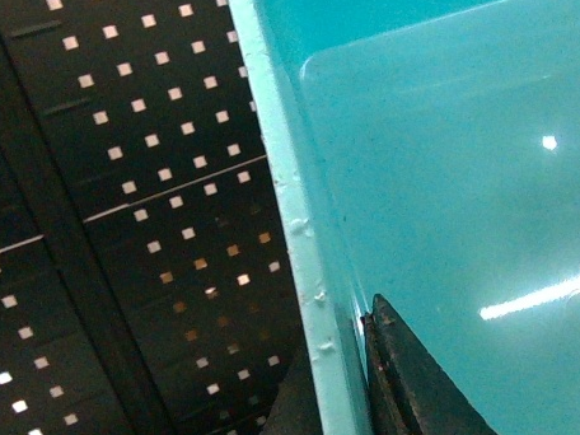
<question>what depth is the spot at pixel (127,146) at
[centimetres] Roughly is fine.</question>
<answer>51 centimetres or so.</answer>
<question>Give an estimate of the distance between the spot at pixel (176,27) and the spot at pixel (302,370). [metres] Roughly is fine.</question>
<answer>Around 0.47 metres.</answer>
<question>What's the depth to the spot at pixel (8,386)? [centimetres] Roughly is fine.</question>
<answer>The camera is 54 centimetres from the spot at pixel (8,386).</answer>
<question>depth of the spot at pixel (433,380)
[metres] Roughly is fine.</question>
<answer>Around 0.08 metres.</answer>
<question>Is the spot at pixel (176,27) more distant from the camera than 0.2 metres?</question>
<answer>yes</answer>
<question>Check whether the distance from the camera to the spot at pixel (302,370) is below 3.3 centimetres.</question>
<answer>no</answer>
